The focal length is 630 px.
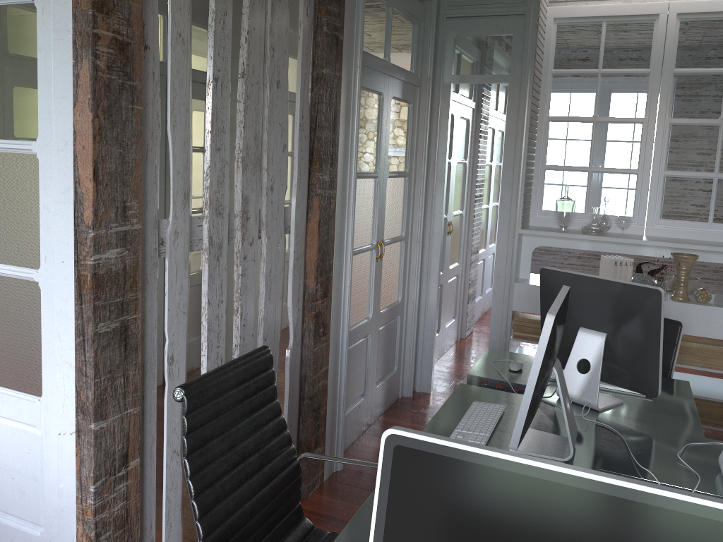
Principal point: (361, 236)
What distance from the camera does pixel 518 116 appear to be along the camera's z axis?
3.95 metres

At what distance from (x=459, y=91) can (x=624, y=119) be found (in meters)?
1.41

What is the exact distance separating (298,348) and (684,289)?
2415 millimetres

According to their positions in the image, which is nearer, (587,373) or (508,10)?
(587,373)

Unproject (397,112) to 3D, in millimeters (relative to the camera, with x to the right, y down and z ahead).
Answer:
(214, -742, 3755)

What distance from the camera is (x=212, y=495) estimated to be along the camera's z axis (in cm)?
161

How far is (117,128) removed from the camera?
1658mm

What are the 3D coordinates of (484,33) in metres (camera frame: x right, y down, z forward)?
(0.79, -1.30, 4.00)

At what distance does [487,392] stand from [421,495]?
1593 mm

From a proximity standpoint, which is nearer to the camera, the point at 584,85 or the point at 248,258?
the point at 248,258

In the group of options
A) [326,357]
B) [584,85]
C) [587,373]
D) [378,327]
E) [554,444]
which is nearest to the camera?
[554,444]

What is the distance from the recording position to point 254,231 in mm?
2399

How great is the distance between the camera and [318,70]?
8.93ft

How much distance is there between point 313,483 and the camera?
3.01 metres

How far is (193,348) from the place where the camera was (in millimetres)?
4574

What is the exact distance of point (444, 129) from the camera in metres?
4.16

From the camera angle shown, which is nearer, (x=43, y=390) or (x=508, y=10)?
(x=43, y=390)

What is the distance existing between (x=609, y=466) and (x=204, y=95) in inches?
141

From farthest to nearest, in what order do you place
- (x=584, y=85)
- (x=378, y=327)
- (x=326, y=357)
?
(x=584, y=85), (x=378, y=327), (x=326, y=357)

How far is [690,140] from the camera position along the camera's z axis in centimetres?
392

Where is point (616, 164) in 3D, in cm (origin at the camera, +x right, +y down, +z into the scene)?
(167, -47, 410)

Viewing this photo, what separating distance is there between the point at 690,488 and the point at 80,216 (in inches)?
72.3

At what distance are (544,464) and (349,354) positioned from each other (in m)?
2.61
